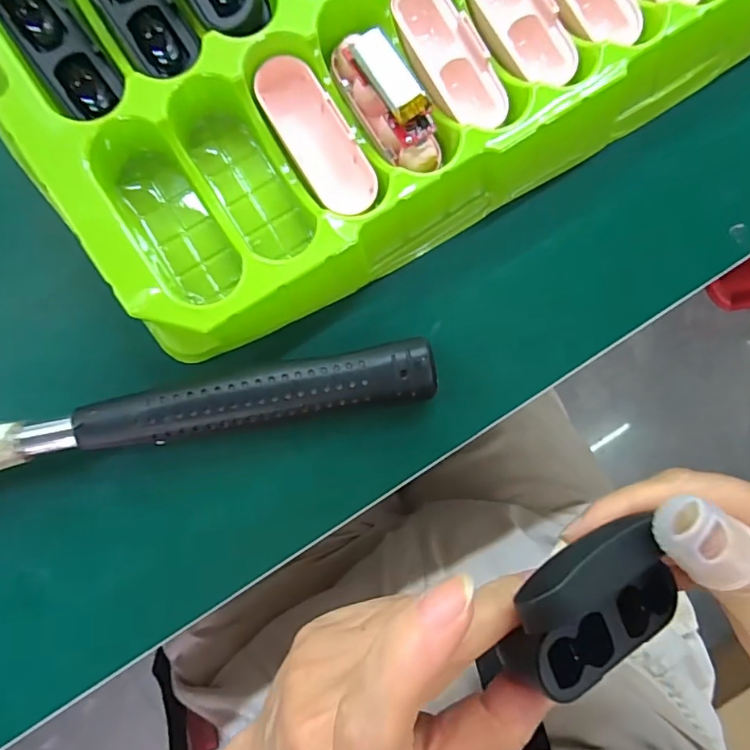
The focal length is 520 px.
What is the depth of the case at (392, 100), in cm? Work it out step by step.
Edges: (349, 35), (432, 171)
Physical span ~ 6.0 cm
Span in pixels = sqrt((432 - 349)**2 + (171 - 35)**2) = 159 px
Depth = focal length * physical span / span in pixels = 520 * 6.0 / 159 = 19.6 cm
